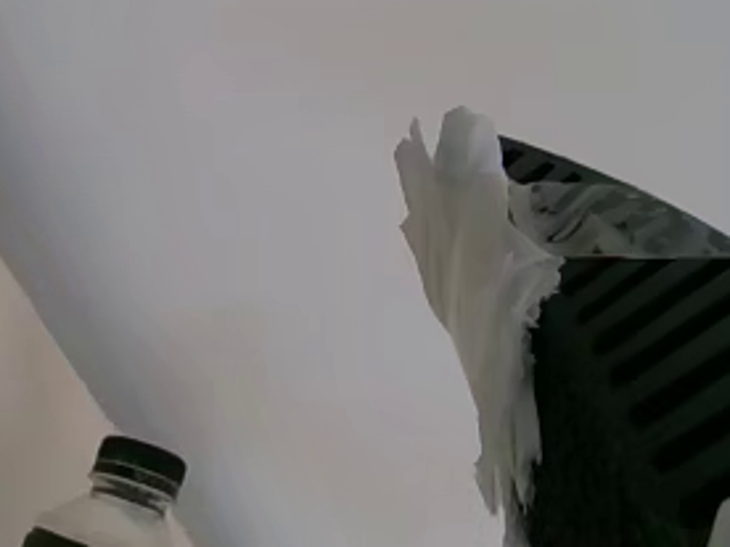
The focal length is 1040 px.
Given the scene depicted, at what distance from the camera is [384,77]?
484mm

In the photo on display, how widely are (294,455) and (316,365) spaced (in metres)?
0.102

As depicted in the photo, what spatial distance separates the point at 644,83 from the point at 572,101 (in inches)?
1.24

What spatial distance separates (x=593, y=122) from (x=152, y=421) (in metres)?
0.386

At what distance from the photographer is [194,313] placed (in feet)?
2.073

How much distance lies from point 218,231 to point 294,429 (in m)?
0.187

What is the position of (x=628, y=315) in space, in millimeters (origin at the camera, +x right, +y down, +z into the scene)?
(25, 4, 106)

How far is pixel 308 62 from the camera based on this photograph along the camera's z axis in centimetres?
48.1

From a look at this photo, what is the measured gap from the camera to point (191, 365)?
0.673 metres

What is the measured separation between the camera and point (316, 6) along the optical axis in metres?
0.457

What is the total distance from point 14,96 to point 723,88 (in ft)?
1.117

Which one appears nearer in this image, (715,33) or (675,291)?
(675,291)

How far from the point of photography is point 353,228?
0.563 m

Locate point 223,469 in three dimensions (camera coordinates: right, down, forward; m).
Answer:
(-0.104, 0.140, 0.758)

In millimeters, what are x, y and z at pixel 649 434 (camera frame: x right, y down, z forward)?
(24, 13, 95)

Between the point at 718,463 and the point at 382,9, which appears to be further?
the point at 382,9

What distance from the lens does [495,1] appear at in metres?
0.447

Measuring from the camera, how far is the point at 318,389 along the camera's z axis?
0.671m

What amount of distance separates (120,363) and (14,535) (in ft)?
0.492

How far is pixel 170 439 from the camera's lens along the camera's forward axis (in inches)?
29.03
